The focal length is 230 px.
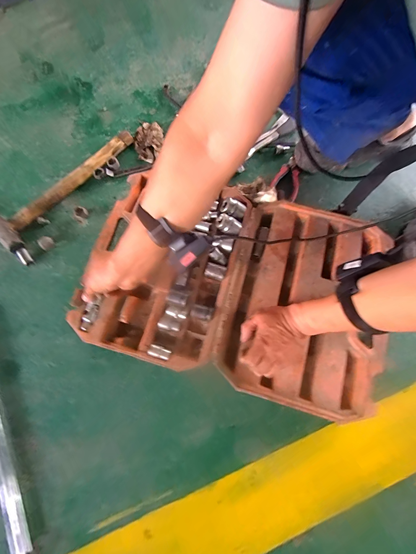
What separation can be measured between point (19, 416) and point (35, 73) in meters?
0.904

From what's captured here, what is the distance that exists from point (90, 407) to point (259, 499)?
0.349m

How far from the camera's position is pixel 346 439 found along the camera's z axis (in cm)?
42.8

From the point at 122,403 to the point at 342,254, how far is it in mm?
532

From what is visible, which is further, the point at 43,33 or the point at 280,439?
the point at 43,33

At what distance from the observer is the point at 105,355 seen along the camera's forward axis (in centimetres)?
47.4

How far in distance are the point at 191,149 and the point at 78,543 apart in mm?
643

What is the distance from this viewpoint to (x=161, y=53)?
701 mm

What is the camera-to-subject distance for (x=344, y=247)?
1.596ft

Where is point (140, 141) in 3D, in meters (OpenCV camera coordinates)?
(-0.178, -0.356, 0.614)

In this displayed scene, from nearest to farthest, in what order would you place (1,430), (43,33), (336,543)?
1. (336,543)
2. (1,430)
3. (43,33)

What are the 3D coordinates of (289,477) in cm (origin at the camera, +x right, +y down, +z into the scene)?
(14.6, 36.2, 42.2)

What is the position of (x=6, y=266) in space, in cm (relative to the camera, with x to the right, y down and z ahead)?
(-45.6, -2.3, 53.0)

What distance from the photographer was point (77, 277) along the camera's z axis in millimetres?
525

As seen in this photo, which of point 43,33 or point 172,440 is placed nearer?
point 172,440

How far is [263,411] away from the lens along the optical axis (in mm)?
443

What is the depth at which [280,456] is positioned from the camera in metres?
0.431

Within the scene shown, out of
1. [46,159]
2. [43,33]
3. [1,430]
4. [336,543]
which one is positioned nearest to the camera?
[336,543]

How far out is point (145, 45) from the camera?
71.2cm

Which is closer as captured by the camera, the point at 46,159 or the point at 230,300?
the point at 230,300

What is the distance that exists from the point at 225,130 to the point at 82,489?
0.607 metres

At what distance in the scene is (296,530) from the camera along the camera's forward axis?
400 millimetres

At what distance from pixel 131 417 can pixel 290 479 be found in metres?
0.312
